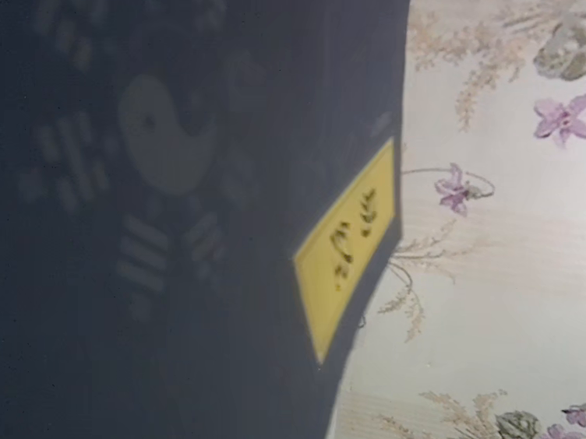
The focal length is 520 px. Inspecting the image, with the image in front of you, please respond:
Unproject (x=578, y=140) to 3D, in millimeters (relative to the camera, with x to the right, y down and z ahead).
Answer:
(117, -30, 220)

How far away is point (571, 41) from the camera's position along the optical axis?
0.206 metres

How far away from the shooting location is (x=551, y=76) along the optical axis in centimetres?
21.3

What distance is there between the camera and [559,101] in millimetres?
216

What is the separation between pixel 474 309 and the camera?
0.887 feet

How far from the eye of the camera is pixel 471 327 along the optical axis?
0.276 metres

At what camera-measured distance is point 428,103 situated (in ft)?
0.756

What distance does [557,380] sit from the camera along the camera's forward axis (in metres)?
0.276

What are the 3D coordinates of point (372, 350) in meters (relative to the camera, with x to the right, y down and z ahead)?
(0.045, 0.071, 0.300)

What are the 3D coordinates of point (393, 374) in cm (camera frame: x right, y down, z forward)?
(5.8, 8.6, 30.4)

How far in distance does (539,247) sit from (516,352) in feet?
0.199

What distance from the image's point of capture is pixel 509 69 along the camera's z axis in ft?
0.707

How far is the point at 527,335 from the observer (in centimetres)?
26.9
